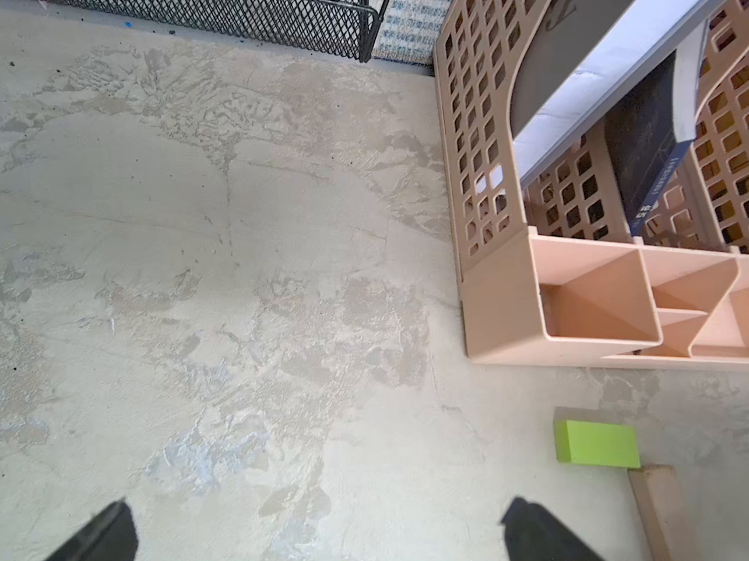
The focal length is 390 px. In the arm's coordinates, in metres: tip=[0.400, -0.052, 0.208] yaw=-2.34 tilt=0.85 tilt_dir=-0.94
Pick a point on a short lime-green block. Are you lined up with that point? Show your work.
Short lime-green block: pixel (590, 443)
Spot straight below the gripper: (282, 485)
Offset right in the picture ~ 0.232 m
Offset up in the picture ~ 0.025 m
Picture right, in the arm's axes = (cos(yaw), sin(yaw)) = (cos(-2.34), sin(-2.34)) = (-0.696, -0.718)
Picture up, in the arm's axes = (-sin(yaw), cos(yaw)) = (0.718, -0.696)
Move = offset right * picture right + offset up * picture up = 0.232 * (-0.696, -0.718) + 0.025 * (0.718, -0.696) = (-0.144, -0.184) m
New position = tip + move = (0.400, -0.052) + (-0.144, -0.184) = (0.256, -0.236) m
Length of the move = sqrt((-0.144)**2 + (-0.184)**2) = 0.234 m
Lined up (within 0.02 m)? 0.234 >= 0.02, so no
